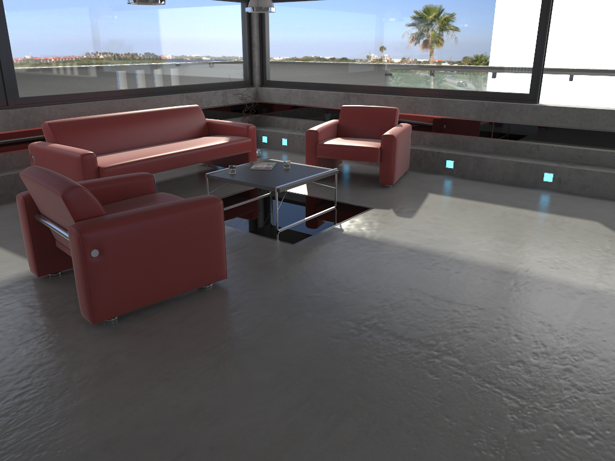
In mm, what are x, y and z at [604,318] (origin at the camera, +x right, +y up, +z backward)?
(1938, -574, -3475)

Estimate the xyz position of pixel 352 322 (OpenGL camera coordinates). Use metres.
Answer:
(0.29, -0.59, -3.42)

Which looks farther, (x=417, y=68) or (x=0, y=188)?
(x=417, y=68)

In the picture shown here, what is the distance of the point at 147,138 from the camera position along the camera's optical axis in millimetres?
6685

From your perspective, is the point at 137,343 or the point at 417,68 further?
the point at 417,68

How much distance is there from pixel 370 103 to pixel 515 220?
350 centimetres

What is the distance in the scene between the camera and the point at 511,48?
6.93 metres

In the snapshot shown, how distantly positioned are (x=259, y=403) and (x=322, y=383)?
359 millimetres

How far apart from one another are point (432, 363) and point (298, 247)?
1971 mm

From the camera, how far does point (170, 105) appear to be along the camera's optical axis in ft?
26.1

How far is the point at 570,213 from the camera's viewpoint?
564cm

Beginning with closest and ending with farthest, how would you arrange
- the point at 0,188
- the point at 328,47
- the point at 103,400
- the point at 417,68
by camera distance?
the point at 103,400, the point at 0,188, the point at 417,68, the point at 328,47

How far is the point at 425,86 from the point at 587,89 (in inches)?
113

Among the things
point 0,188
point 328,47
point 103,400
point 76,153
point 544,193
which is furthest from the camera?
point 328,47

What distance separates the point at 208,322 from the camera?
11.2 feet

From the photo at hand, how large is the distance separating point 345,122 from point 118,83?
3.18m

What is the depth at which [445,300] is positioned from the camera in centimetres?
372

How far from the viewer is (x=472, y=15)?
710 cm

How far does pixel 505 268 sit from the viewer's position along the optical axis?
14.0ft

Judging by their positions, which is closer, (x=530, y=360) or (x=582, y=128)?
(x=530, y=360)

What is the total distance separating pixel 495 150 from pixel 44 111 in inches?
228

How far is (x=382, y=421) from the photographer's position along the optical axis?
8.28ft

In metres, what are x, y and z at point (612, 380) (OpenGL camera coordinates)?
(1.62, -0.80, -2.83)
